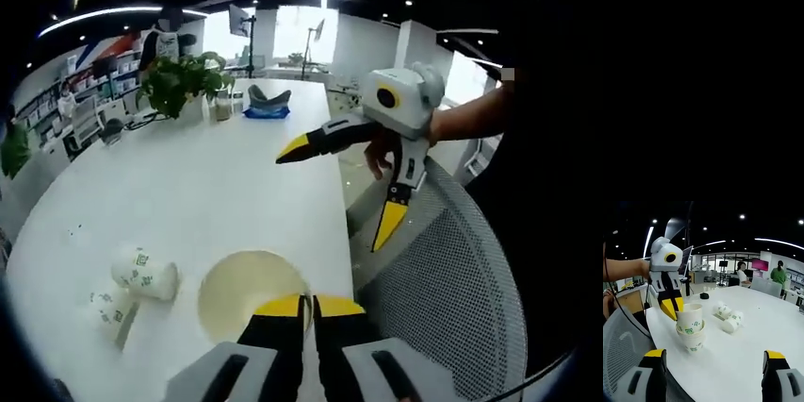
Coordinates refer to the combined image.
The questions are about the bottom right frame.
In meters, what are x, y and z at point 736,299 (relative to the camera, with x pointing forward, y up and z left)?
(0.666, 0.021, -0.259)

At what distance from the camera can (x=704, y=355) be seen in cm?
21.9

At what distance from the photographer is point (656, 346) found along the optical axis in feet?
0.790

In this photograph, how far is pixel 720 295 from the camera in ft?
2.421

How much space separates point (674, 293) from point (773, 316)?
54.3 cm

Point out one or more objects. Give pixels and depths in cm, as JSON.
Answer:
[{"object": "table", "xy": [755, 339], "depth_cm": 26.0}]

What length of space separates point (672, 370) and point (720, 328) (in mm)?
236

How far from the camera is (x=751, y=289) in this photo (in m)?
1.071

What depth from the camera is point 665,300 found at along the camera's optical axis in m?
0.171

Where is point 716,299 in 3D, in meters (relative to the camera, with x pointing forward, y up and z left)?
(0.658, 0.017, -0.095)

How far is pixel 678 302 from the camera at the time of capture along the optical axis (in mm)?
188

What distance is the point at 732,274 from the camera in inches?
172.96

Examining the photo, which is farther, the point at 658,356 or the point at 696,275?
the point at 696,275

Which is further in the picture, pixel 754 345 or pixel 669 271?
pixel 754 345

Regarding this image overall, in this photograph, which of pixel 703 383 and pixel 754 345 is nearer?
pixel 703 383

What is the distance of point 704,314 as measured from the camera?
44.5cm

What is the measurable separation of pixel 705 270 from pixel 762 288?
184.49 inches

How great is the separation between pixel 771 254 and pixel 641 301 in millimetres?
5939
